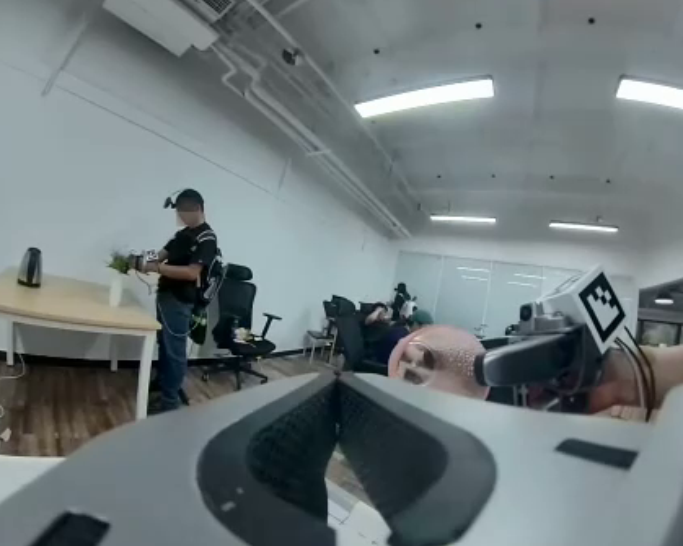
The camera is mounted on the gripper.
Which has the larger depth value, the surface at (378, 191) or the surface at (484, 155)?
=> surface at (378, 191)
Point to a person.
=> (188, 279)
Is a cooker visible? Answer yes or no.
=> no
